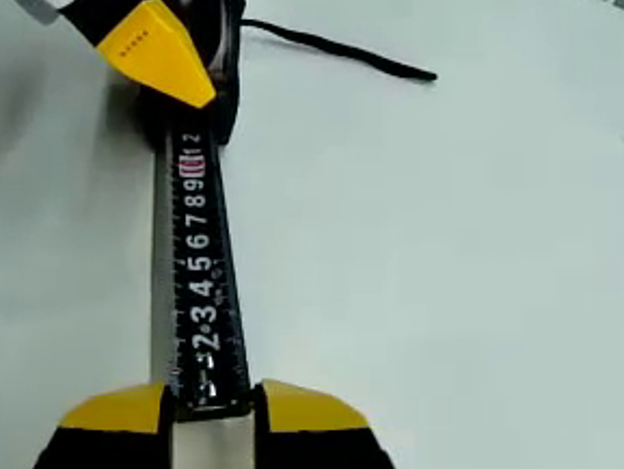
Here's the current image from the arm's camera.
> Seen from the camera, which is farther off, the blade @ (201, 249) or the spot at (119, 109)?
The spot at (119, 109).
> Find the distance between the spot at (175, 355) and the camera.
Approx. 12.6cm.
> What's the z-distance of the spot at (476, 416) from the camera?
Approx. 15.4cm.
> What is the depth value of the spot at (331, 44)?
Approx. 29.0cm.
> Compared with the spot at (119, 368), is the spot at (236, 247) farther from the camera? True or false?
True.
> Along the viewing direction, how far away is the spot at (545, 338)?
Approx. 18.1cm.
